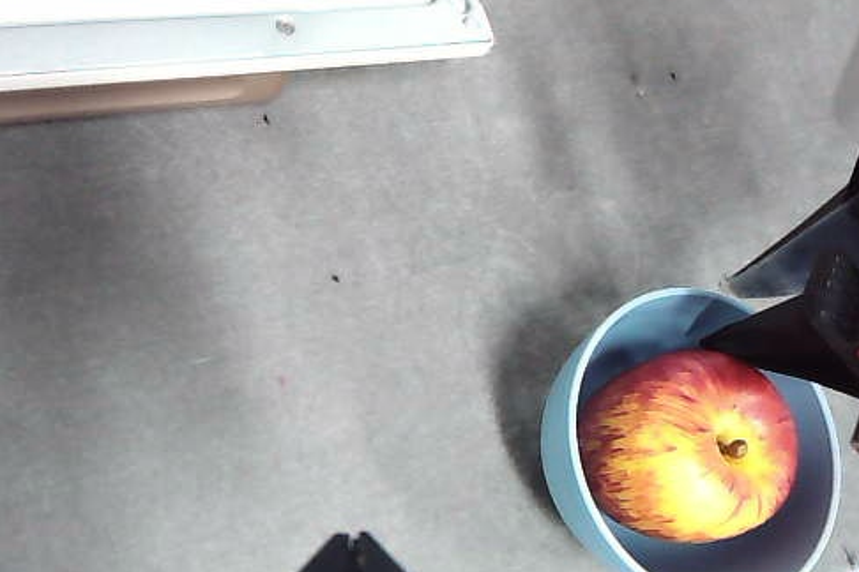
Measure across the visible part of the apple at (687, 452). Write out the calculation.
Actual size ~ 7.1 cm
Edges: (687, 350), (687, 541)
Size in the image = 541 - 350 = 191 px
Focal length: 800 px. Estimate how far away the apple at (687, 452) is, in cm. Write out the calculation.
Depth = focal length * actual size / size in the image = 800 * 7.1 / 191 = 29.7 cm
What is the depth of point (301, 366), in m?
0.315
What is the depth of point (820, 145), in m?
0.427
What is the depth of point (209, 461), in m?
0.297
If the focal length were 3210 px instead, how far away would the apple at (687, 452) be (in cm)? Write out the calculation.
Depth = focal length * actual size / size in the image = 3210 * 7.1 / 191 = 119.3 cm
